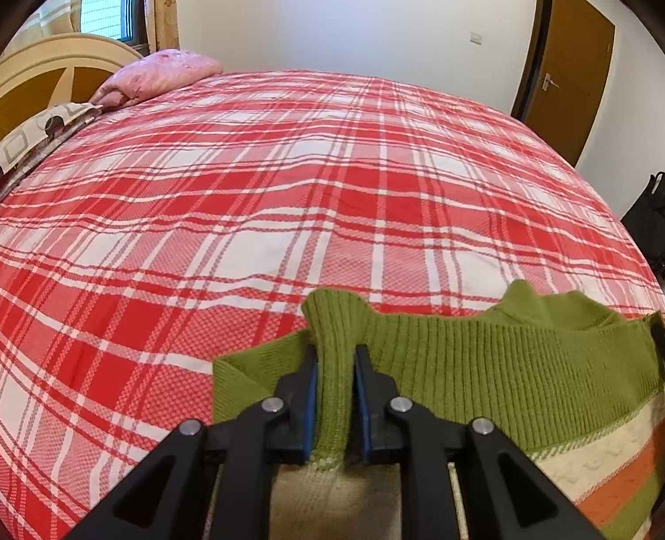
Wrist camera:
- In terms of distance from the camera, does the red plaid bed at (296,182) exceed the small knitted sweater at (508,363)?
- Yes.
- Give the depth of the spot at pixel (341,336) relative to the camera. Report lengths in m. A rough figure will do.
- 0.11 m.
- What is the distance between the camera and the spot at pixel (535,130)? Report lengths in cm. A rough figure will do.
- 149 cm.
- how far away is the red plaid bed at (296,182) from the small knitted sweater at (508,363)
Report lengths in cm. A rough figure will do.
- 22 cm.
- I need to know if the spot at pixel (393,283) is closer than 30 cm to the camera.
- Yes.
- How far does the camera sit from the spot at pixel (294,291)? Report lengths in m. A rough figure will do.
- 0.16 m.
